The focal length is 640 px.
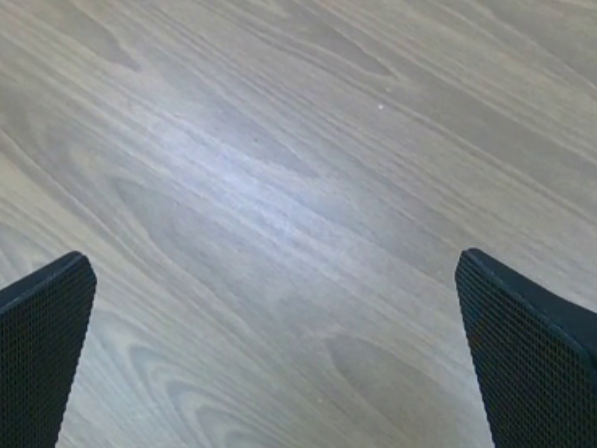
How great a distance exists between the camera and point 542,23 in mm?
352

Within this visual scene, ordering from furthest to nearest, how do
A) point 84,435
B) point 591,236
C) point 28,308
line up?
point 84,435 → point 591,236 → point 28,308

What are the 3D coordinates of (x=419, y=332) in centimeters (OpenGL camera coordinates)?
(6.1, -5.4, -32.5)

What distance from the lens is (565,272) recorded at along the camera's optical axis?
31.9cm

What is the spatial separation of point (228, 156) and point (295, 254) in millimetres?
71

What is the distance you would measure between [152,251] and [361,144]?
0.431 ft

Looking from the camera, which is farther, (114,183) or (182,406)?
(114,183)

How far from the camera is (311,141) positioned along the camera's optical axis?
0.359 meters

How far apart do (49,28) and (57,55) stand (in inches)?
0.92

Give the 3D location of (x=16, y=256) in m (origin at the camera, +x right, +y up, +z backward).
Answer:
(-0.167, -0.019, -0.378)

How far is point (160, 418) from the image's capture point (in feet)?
1.113

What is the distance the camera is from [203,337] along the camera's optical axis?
345 millimetres

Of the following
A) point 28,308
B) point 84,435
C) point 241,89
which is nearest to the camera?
point 28,308

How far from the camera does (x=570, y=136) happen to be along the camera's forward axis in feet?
1.095

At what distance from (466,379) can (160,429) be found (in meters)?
0.158

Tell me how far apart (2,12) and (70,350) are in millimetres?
369

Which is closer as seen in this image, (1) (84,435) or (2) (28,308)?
(2) (28,308)

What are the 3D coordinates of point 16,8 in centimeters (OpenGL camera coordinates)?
(-19.2, 14.7, -42.4)

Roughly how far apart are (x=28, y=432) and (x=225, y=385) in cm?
22.4

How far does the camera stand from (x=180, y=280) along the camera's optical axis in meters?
0.355

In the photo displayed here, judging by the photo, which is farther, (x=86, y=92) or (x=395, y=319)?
(x=86, y=92)

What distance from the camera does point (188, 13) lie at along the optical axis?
15.60 inches

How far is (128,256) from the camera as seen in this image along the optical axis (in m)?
0.364
